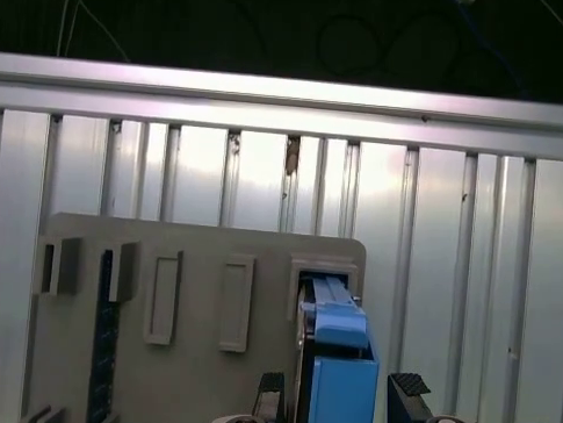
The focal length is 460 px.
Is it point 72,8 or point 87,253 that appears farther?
point 72,8

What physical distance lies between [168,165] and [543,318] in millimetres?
271

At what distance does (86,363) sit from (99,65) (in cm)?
19.5

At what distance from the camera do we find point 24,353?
0.309 metres

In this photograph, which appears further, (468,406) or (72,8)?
(72,8)

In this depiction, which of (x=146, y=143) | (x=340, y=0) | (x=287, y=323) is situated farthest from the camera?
(x=340, y=0)

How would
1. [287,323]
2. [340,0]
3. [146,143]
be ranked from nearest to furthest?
[287,323], [146,143], [340,0]

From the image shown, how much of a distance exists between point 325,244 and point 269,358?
8.0 cm

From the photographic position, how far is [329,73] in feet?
3.713

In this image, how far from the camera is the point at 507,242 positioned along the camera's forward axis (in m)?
0.299

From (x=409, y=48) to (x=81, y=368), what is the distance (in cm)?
106.1

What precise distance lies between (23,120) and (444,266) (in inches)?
11.67

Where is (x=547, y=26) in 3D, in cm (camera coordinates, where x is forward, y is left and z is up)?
(110.9, -66.7, 46.5)

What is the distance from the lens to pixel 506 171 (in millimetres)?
300

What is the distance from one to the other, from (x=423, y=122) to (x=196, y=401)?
0.769 feet

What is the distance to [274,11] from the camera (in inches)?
44.92

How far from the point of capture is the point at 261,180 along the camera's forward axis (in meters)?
0.307

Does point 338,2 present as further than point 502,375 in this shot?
Yes

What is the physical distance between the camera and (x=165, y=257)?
28.9cm

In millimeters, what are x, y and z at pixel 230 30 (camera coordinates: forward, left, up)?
(1147, 125, 447)

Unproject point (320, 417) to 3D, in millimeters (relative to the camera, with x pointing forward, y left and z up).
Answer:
(143, -12, -65)

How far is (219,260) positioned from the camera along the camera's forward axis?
0.296 meters

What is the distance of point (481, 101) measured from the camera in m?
0.300
